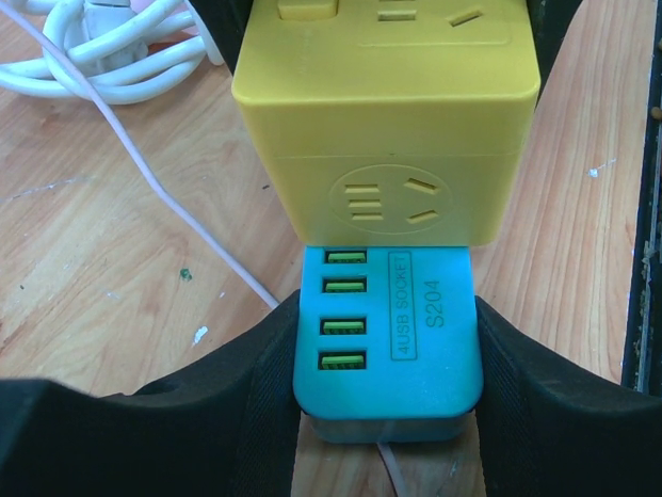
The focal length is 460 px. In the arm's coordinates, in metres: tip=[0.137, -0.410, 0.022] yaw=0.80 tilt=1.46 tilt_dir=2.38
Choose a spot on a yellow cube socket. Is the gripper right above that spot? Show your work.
Yellow cube socket: at (386, 85)
Spot straight below the gripper: (393, 303)
Error right in the image ~ 0.001 m
Error up in the image ~ 0.004 m
Image right, in the arm's axes = (cos(yaw), sin(yaw)) = (cos(0.80), sin(0.80)) = (0.697, 0.717)
Image up, in the arm's axes = (-sin(yaw), cos(yaw)) = (-0.717, 0.697)
Move = error right * image right + error up * image up = 0.001 * (0.697, 0.717) + 0.004 * (-0.717, 0.697) = (-0.002, 0.004) m
Target = tip + move = (0.137, -0.410) + (-0.002, 0.004) = (0.135, -0.406) m
Length of the move = sqrt((-0.002)**2 + 0.004**2) = 0.004 m
Lined up (within 0.02 m)? 0.004 < 0.02, so yes
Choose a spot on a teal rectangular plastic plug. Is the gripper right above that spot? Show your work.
Teal rectangular plastic plug: at (389, 363)
Spot straight below the gripper: (393, 303)
Error right in the image ~ 0.000 m
Error up in the image ~ -0.028 m
Image right, in the arm's axes = (cos(yaw), sin(yaw)) = (cos(0.80), sin(0.80)) = (0.697, 0.717)
Image up, in the arm's axes = (-sin(yaw), cos(yaw)) = (-0.717, 0.697)
Move = error right * image right + error up * image up = 0.000 * (0.697, 0.717) + (-0.028) * (-0.717, 0.697) = (0.020, -0.020) m
Target = tip + move = (0.137, -0.410) + (0.020, -0.020) = (0.157, -0.430) m
Length of the move = sqrt(0.020**2 + (-0.020)**2) = 0.028 m
Lined up (within 0.02 m)? 0.028 >= 0.02, so no
